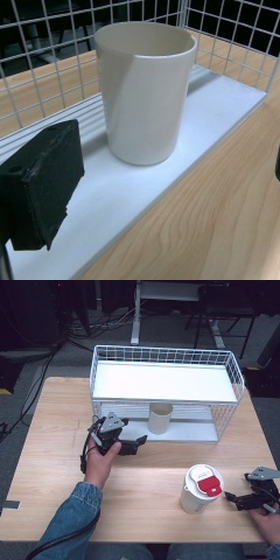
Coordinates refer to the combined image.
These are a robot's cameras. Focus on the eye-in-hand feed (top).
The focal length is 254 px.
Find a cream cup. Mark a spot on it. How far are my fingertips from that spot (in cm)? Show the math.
Where the fingertips would meet: at (186, 154), depth ~ 11.2 cm
Cream cup: at (145, 88), depth ~ 17.0 cm
Forward = object depth - fingertip depth = 17.0 - 11.2 = 5.8 cm
Right of the fingertips ~ -2.2 cm
Down from the fingertips ~ -4.1 cm
Distance = sqrt(forward**2 + right**2 + down**2) = sqrt(5.8**2 + (-2.2)**2 + (-4.1)**2) = 7.4 cm
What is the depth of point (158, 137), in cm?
20.2
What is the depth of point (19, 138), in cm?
23.9
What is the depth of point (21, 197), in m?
0.067
